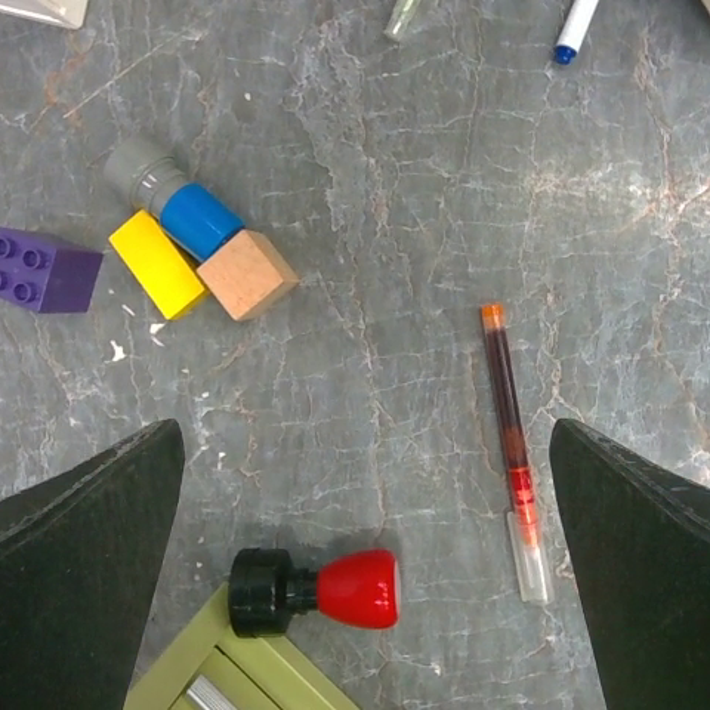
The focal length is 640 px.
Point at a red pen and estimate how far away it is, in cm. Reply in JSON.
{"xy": [522, 518], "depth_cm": 29.6}
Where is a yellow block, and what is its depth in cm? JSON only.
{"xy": [153, 258], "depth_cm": 30.7}
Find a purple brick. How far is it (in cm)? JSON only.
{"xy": [43, 269], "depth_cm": 29.0}
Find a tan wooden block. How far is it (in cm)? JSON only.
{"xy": [247, 277], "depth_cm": 28.4}
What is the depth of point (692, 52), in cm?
27.5
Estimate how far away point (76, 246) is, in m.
0.311
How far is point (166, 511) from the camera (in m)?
0.137
